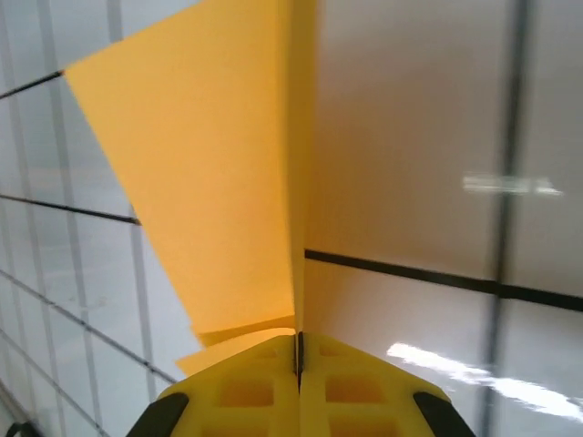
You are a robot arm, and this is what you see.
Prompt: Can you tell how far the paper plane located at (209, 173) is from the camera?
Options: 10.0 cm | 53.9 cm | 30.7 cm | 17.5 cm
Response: 10.0 cm

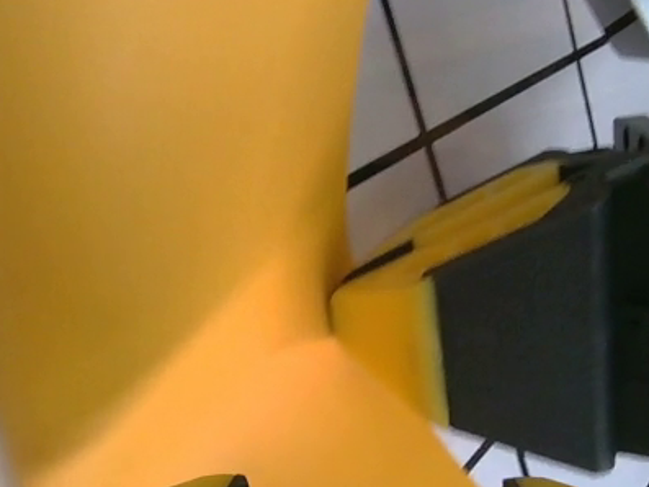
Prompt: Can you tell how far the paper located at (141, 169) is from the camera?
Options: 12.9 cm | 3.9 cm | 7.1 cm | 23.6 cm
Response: 12.9 cm

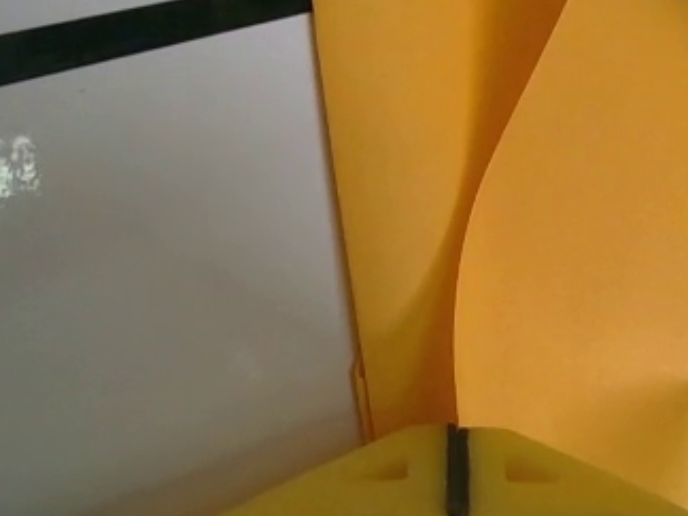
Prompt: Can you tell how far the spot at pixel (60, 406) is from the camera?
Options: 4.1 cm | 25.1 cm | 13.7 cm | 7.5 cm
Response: 7.5 cm

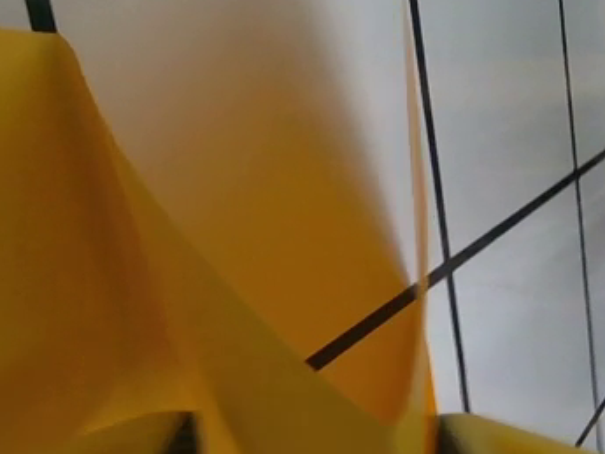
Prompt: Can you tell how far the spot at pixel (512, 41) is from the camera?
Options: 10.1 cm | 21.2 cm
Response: 21.2 cm

